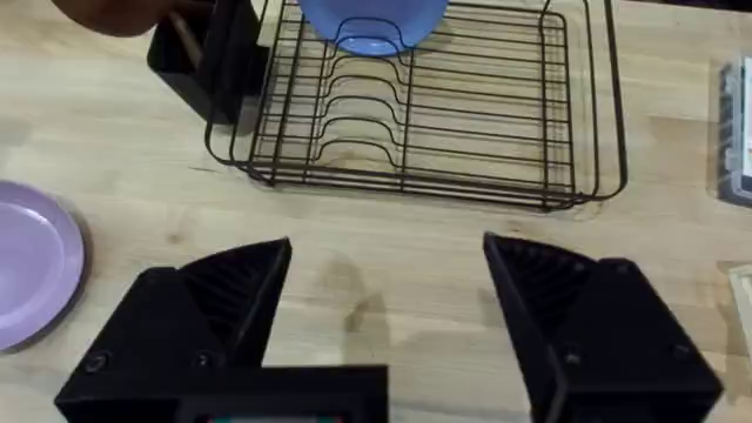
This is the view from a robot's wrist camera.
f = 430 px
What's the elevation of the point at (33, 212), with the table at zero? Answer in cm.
2 cm
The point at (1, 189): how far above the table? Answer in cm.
3 cm
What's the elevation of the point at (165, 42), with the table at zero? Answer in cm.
12 cm
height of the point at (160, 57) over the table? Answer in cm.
12 cm
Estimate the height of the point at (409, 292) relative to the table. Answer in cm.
0 cm
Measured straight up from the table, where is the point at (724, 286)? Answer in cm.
0 cm
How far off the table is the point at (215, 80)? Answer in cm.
10 cm
